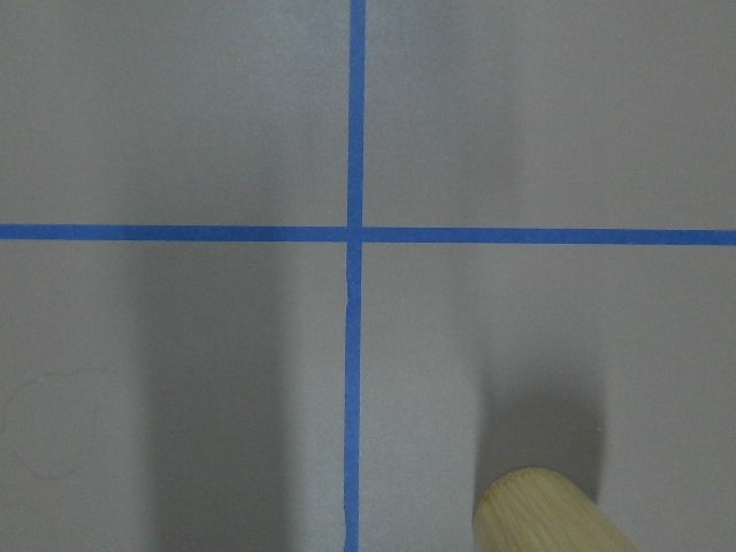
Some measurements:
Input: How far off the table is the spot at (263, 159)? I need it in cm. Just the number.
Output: 0.0
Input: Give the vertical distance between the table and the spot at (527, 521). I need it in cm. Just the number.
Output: 6.2
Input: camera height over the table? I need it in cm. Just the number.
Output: 34.7
